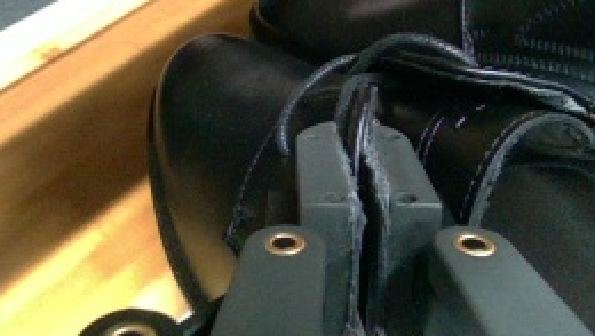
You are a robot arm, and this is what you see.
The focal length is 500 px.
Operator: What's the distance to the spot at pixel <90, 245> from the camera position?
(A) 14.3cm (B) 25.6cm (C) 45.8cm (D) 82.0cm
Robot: B
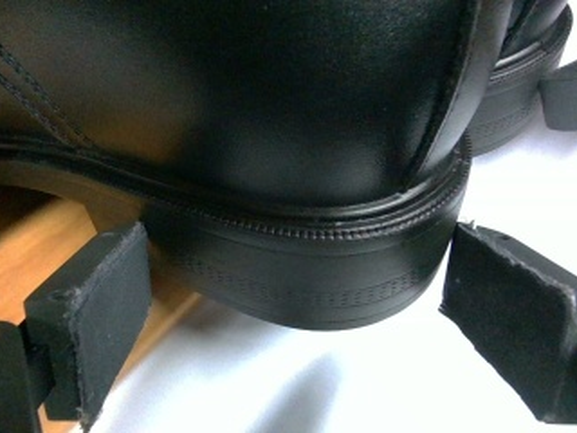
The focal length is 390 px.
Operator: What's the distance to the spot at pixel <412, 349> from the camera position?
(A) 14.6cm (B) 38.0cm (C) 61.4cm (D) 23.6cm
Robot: A
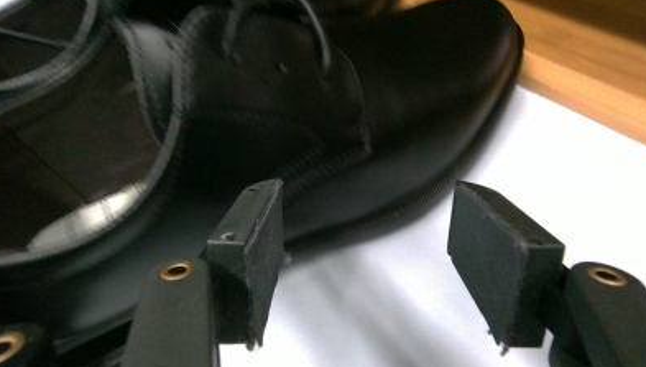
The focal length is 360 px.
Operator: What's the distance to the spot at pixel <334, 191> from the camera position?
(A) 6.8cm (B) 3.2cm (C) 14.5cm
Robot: C
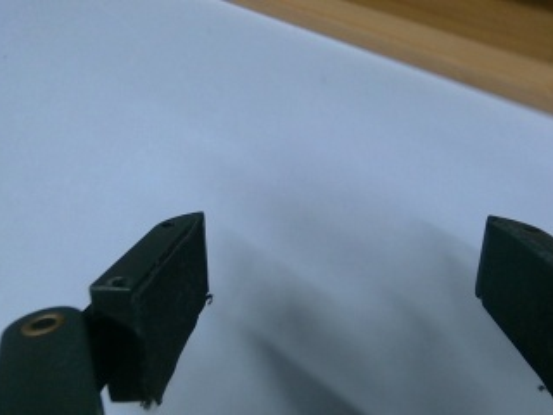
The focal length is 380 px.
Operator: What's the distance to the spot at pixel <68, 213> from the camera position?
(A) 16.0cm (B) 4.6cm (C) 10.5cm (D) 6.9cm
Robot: A
